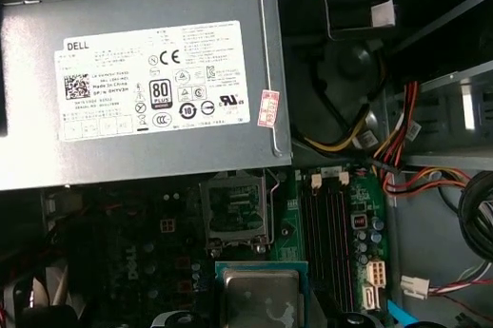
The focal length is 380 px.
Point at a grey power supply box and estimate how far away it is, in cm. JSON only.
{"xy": [136, 85], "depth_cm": 15.4}
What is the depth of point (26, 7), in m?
0.154
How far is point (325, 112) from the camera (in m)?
0.308
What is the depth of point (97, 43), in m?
0.154
